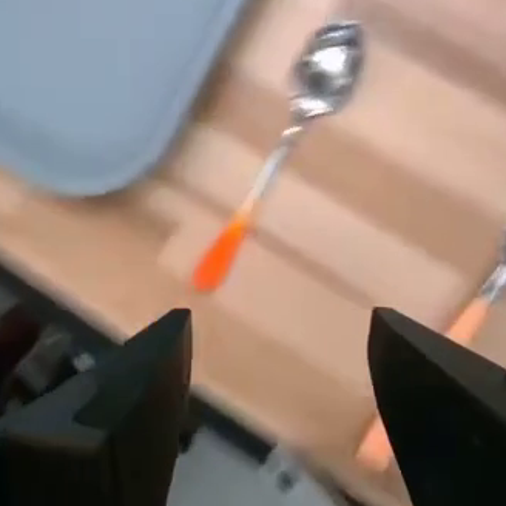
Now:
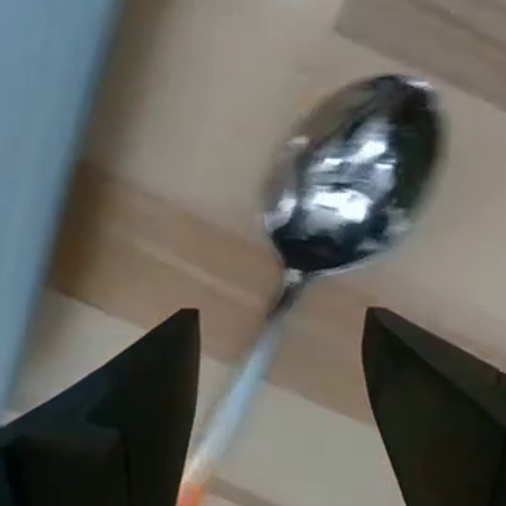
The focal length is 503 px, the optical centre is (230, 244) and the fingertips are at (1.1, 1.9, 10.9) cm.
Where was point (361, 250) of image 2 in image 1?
[330, 109]
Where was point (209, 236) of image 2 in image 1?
[266, 102]
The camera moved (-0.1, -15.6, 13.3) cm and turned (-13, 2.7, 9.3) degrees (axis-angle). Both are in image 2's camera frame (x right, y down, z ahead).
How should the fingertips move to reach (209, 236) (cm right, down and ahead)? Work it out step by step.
Same point in image 1: (266, 102)
Lens distortion: small
Without the rotation = (266, 102) rotated by (13, -2.7, -9.3) degrees = (209, -34)
Parallax in y = -34 − 236 = -270 px
Pixels from centre = -34 − 244 = -278 px
Depth = (focal length × move down − pixels from centre × move ahead) / parallax = (503 × (-15.6) − (-278) × 13.3) / (-270) = (-7846.8 − (-3697.4)) / (-270) = -4149.4 / (-270) = 15.4 cm
Right of the camera = (x − centre x) × depth / focal length = (209 − 230) × 15.4 / 503 = -0.6 cm
Down from the camera = (y − centre y) × depth / focal length = (236 − 244) × 15.4 / 503 = -0.2 cm
Offset = (right, down, depth) − fingertips = (-0.6, -0.2, 15.4) − (1.1, 1.9, 10.9) = (-1.7, -2.1, 4.5) cm
Between the fingers? no
